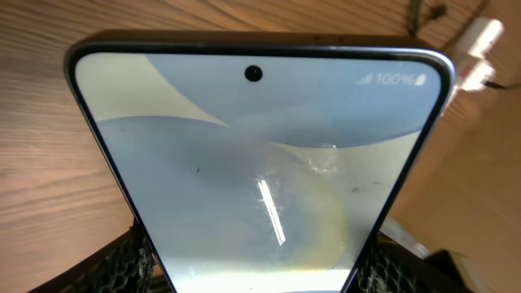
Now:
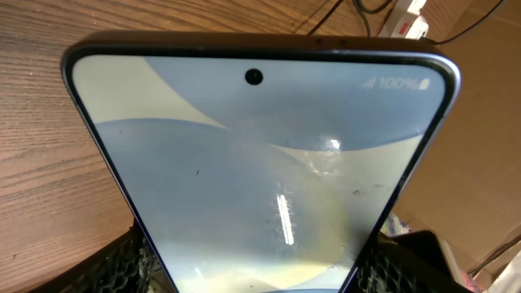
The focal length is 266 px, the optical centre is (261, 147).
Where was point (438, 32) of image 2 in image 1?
[504, 76]
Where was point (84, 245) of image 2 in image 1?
hidden
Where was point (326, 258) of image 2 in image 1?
moved
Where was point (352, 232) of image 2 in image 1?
moved
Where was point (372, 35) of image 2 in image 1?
hidden
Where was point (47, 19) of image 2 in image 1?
hidden
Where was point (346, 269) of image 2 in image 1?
moved
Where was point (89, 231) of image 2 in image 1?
hidden
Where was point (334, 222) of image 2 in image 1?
moved
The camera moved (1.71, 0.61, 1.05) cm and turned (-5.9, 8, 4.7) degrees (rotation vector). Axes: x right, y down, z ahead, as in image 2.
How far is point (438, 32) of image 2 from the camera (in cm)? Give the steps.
Same point in image 1: (504, 76)
Lens distortion: small
Without the rotation = (504, 76) rotated by (5.9, -8, -4.7) degrees = (443, 38)
Shift in y = 38 - 32 = 6 px, too small to triangulate
Depth ≈ 66.3 cm
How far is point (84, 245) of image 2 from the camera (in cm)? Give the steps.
Same point in image 1: hidden, so can't triangulate
Depth ≈ 31.5 cm
